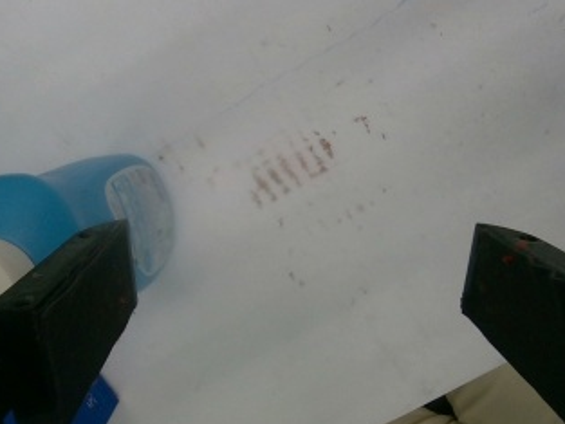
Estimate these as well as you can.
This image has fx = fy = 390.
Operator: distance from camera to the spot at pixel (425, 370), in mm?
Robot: 346
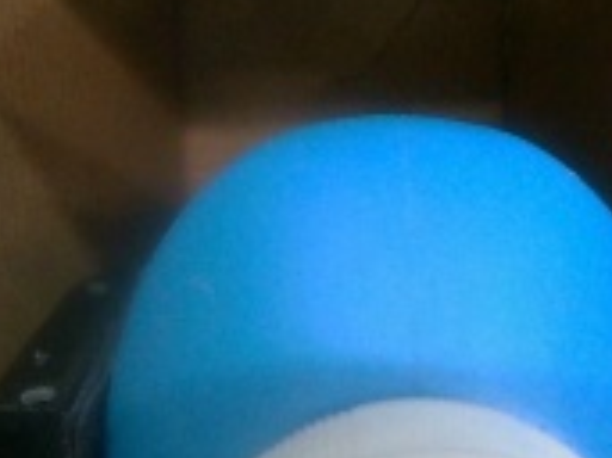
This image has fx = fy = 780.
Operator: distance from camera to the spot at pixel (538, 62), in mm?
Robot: 195
